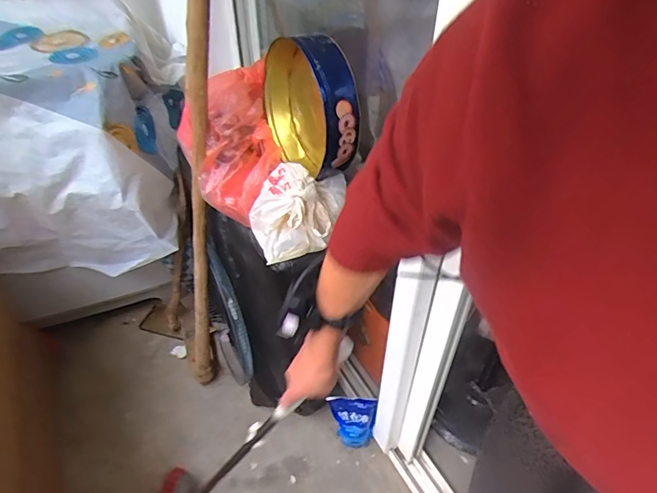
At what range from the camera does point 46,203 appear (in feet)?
3.410

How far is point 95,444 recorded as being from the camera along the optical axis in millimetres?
1150

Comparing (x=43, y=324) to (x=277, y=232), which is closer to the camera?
(x=277, y=232)

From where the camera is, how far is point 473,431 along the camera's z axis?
1.182 meters

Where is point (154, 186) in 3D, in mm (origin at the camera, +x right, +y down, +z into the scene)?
(-477, -166, 1182)

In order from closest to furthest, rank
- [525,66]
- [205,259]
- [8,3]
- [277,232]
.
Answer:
[525,66] → [277,232] → [205,259] → [8,3]

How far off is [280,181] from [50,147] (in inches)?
23.31

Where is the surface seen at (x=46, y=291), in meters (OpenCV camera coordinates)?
(-0.848, 0.136, 1.297)

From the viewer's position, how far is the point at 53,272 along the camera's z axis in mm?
1282

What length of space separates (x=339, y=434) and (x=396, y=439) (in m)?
0.154

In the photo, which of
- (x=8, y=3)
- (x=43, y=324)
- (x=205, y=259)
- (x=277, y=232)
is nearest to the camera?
(x=277, y=232)

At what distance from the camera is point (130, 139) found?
3.592ft

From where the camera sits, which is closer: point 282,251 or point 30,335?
point 282,251

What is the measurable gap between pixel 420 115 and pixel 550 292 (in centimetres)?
11.3

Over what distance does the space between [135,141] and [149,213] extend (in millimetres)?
188

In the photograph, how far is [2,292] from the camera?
1188mm

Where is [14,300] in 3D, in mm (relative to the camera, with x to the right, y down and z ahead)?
(-901, 154, 1236)

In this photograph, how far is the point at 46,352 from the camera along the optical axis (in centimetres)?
126.1

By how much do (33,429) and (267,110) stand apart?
0.998 metres

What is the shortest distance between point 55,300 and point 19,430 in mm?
390

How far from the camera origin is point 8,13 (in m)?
1.150

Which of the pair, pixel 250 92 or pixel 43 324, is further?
pixel 43 324

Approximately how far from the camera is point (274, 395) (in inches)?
46.95
